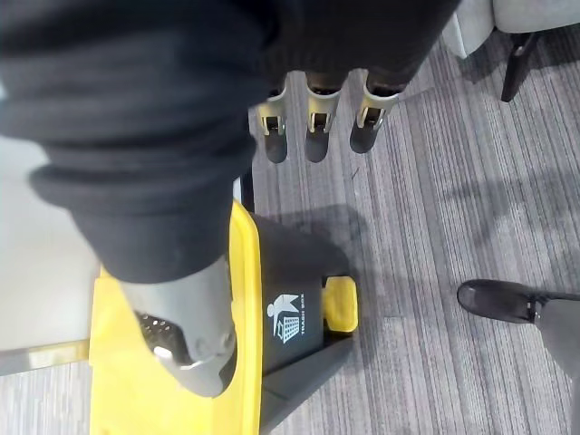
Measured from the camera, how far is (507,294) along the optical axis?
0.480m

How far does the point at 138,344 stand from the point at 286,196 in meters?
0.557

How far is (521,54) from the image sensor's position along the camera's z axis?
0.444 metres

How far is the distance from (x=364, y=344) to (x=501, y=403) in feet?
0.832

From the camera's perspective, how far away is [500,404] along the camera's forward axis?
48.3 cm

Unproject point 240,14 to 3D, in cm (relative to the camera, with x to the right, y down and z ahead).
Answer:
(-0.6, -3.4, 4.4)

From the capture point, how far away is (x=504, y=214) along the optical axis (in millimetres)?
522

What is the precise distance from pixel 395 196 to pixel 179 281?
0.652 meters

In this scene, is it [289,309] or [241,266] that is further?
[289,309]

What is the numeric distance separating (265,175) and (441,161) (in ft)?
1.646

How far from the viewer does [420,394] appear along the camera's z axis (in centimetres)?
55.2

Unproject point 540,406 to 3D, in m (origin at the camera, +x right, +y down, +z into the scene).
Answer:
(0.443, 0.306, 0.453)

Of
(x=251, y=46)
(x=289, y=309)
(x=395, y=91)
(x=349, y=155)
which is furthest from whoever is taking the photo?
(x=349, y=155)

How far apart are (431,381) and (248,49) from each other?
675mm

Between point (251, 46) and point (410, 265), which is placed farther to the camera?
point (410, 265)

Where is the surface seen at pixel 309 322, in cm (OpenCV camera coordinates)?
(5.0, 16.7, 47.9)

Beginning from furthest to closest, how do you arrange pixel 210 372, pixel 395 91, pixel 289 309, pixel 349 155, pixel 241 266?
pixel 349 155 > pixel 289 309 > pixel 241 266 > pixel 395 91 > pixel 210 372

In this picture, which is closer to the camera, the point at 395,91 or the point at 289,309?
the point at 395,91

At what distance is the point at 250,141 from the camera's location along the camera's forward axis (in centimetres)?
6.0

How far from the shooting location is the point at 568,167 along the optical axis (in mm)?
479

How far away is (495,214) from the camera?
529mm

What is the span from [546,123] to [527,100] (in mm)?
59

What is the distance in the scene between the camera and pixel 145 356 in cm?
38.2
